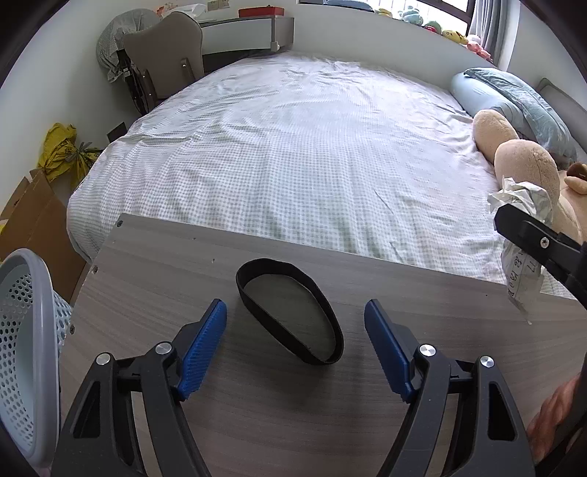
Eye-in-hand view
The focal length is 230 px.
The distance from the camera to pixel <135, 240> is 15.3 centimetres.
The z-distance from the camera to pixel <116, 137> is 101.0 centimetres.
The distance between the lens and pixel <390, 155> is 38.3 centimetres.
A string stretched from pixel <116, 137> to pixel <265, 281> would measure 166.0 centimetres.
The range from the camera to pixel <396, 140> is 41.9 centimetres.
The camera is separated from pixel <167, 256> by 14.7 centimetres.
